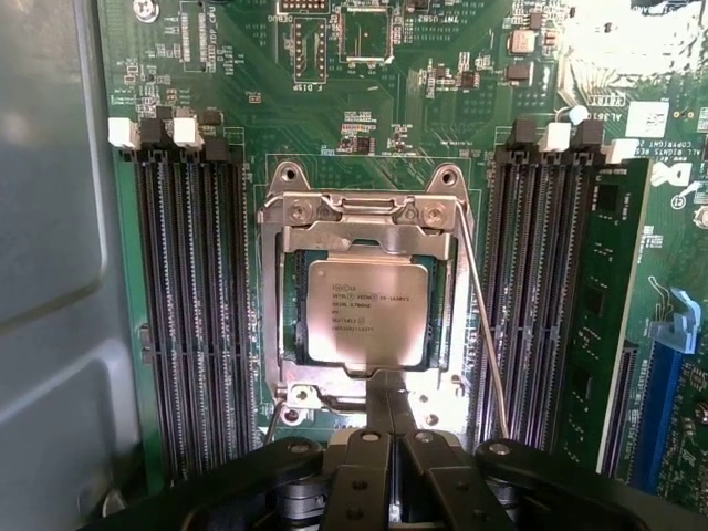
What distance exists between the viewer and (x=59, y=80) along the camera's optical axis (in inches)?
5.12

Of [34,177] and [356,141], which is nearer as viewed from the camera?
[34,177]

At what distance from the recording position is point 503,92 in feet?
0.480

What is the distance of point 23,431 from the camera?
0.120 metres

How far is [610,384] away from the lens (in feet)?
0.443

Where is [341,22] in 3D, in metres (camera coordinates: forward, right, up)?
(0.142, -0.004, 0.082)

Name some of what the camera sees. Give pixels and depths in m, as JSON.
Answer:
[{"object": "cpu", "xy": [365, 313], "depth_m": 0.158}, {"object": "motherboard", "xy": [444, 101], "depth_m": 0.147}]

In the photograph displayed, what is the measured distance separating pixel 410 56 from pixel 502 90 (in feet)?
0.108

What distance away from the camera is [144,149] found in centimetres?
14.1

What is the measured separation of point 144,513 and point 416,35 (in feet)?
0.490

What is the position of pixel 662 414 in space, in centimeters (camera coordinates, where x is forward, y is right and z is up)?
(16.3, 11.7, -5.4)

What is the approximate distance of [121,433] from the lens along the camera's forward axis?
0.561 feet

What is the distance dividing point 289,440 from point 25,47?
0.413 ft

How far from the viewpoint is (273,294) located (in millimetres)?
163

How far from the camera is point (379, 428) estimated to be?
119 mm

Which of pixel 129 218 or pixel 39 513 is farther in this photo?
pixel 129 218

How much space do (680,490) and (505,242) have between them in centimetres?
11.0
